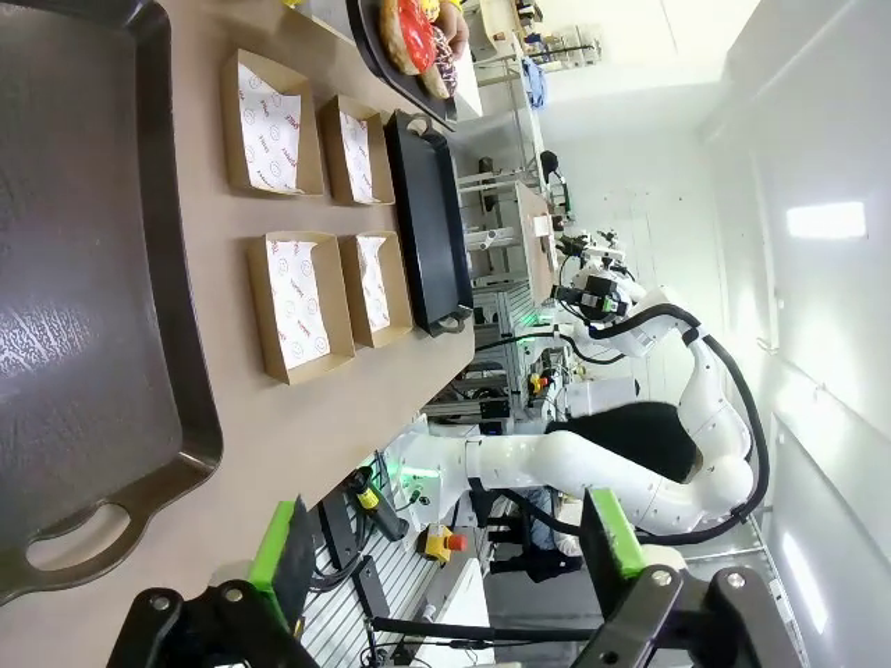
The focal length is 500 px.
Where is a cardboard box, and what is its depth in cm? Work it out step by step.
Position in the image: (326, 253)
Edges: (290, 233), (312, 378)
Size in the image = sqrt((312 - 290)^2 + (378 - 233)^2) = 147 px
True size: about 15.5 cm
Depth = focal length * true size / size in the image = 500 * 15.5 / 147 = 52.7 cm
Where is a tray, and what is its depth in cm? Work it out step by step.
Position in the image: (428, 209)
Edges: (414, 116), (446, 332)
Size in the image = sqrt((446 - 414)^2 + (332 - 116)^2) = 218 px
True size: about 41.7 cm
Depth = focal length * true size / size in the image = 500 * 41.7 / 218 = 95.6 cm
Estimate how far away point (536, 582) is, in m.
2.998
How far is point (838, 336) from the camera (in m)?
2.217
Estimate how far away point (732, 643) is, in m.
0.071
